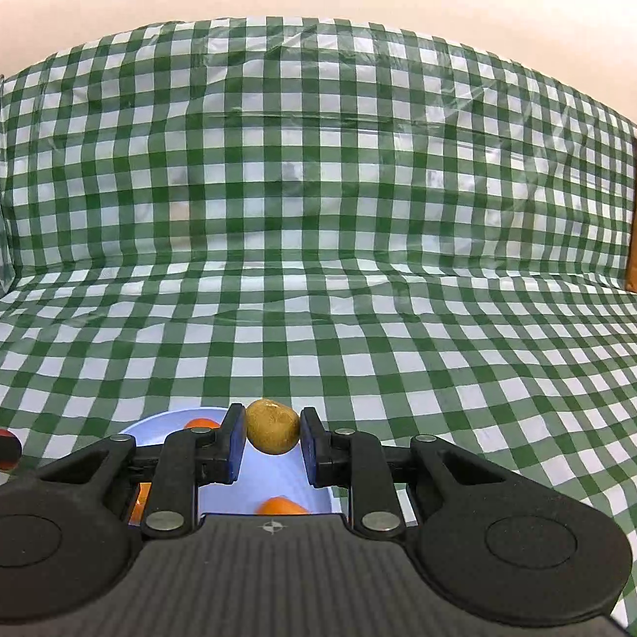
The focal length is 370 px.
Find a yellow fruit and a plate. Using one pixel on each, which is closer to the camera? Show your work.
Yellow fruit: pixel (272, 423), depth ≈ 12.4 cm
Plate: pixel (267, 476), depth ≈ 28.4 cm
Comparison: 12.4 < 28.4
Closer to the camera: yellow fruit
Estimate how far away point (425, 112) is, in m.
0.50
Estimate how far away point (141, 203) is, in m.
0.55
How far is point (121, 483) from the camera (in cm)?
7.5
